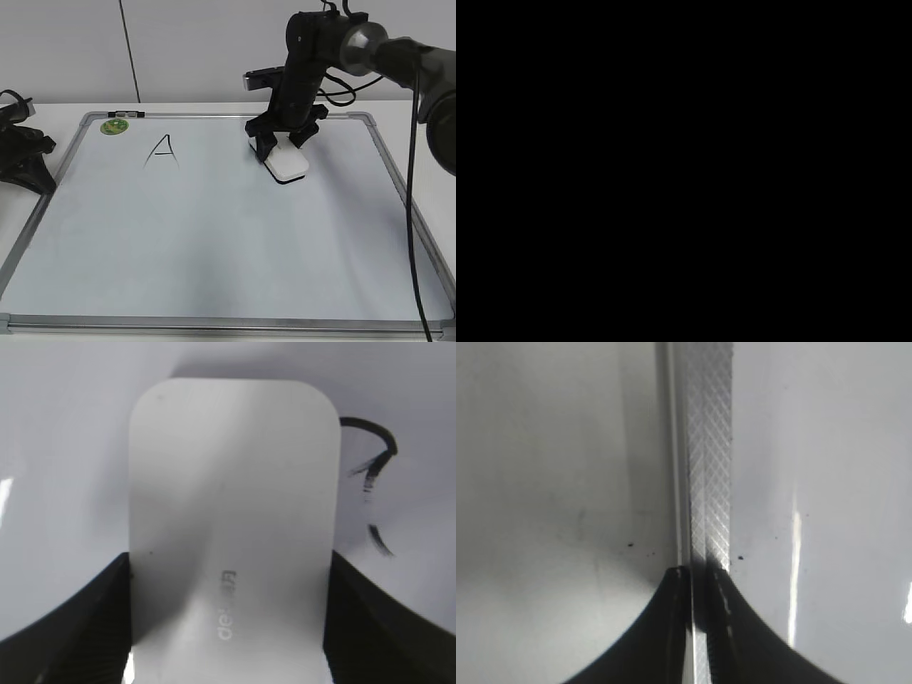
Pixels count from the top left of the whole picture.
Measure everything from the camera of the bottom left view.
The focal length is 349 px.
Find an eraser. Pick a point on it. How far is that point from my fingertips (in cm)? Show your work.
Where the fingertips would meet: pixel (226, 573), depth: about 12.1 cm
Eraser: pixel (232, 471), depth: about 10.5 cm
Ahead = object depth - fingertip depth = 10.5 - 12.1 = -1.6 cm
Right of the fingertips: about 0.2 cm
Down from the fingertips: about -3.4 cm
Total distance = sqrt(ahead^2 + right^2 + down^2) = sqrt((-1.6)^2 + 0.2^2 + (-3.4)^2) = 3.8 cm
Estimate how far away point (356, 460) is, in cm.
13.8
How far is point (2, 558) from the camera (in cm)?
16.3
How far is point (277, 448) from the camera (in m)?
0.103
